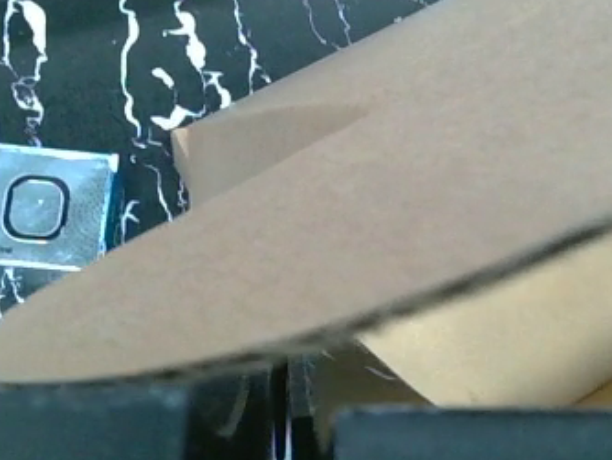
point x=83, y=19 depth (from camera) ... 0.33 metres.
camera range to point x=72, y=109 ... 0.32 metres.
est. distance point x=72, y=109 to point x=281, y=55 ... 0.10 metres.
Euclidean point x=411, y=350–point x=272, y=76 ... 0.14 metres.
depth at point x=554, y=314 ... 0.33 metres.
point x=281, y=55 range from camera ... 0.34 metres.
